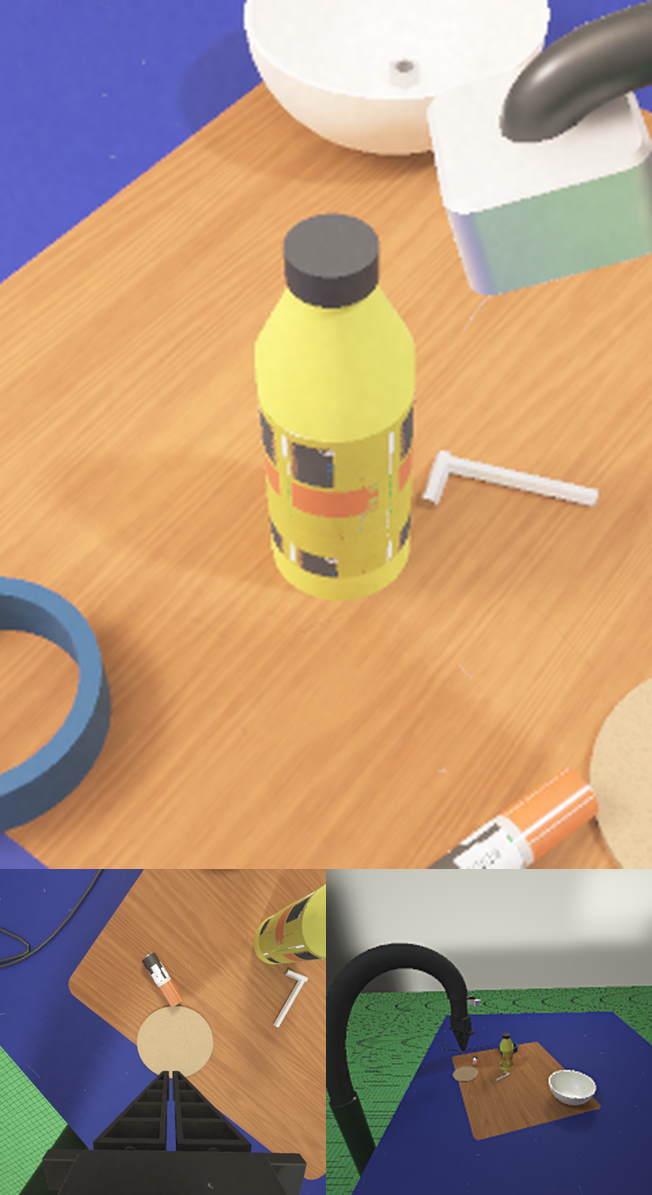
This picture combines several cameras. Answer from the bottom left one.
camera range to the battery @ column 162, row 979:
9.4 inches
range to the bottle @ column 294, row 932:
6.4 inches
camera proximity point column 254, row 1136 vs the hex key @ column 293, row 994:
the hex key @ column 293, row 994
farther object (point column 250, row 869 | point column 18, row 972):
point column 18, row 972
distance camera to point column 193, row 1039:
10.7 inches
lens-to-coaster @ column 175, row 1041 distance:
10.8 inches
